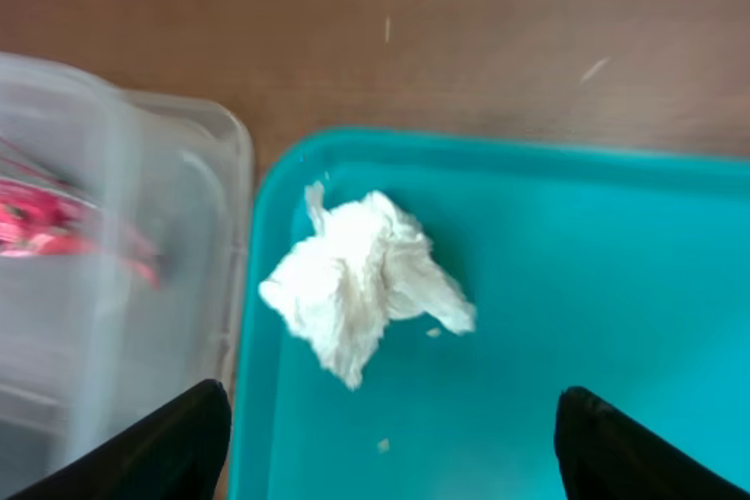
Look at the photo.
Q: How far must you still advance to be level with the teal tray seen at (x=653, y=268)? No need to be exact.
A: Approximately 0.10 meters.
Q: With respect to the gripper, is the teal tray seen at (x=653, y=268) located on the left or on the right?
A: The teal tray seen at (x=653, y=268)? right.
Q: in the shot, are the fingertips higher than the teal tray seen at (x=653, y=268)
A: No.
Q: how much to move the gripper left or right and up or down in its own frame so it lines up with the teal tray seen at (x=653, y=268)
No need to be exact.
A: Move 0.11 meters to the right and 0.03 meters down.
